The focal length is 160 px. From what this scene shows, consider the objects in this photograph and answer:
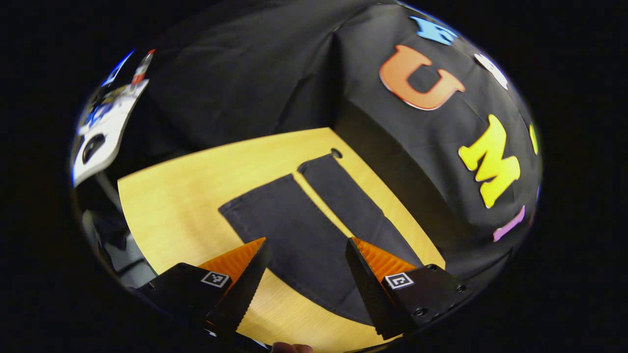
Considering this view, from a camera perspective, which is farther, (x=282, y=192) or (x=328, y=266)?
(x=282, y=192)

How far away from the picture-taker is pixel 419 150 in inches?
20.70

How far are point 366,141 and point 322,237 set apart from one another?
522mm

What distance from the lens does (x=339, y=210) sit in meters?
0.35

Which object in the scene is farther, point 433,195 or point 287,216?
point 433,195

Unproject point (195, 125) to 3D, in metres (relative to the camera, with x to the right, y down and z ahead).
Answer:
(-0.538, -0.282, 0.520)

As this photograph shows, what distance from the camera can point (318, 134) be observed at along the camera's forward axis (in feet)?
1.93

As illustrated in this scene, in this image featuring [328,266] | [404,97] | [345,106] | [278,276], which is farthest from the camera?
[345,106]

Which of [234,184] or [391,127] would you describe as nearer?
[234,184]

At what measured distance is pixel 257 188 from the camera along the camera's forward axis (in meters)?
0.28

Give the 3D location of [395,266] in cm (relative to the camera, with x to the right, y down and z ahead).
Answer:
(5.5, 6.7, 8.1)

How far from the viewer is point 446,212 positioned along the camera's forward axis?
0.53m

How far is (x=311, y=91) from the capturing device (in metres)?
0.65

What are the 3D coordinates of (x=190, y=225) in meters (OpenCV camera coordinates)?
(-0.176, 0.074, 0.164)

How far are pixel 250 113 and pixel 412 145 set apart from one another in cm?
71.9

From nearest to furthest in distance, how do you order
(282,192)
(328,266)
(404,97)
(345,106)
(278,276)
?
(278,276) < (328,266) < (282,192) < (404,97) < (345,106)

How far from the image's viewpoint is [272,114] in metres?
0.68

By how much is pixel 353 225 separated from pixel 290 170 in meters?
0.21

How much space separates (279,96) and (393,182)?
2.223 feet

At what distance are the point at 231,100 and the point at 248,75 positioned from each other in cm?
14.2

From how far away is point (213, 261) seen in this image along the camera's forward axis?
0.263ft

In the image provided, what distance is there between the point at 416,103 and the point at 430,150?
22.4 centimetres

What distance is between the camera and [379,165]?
65.2cm
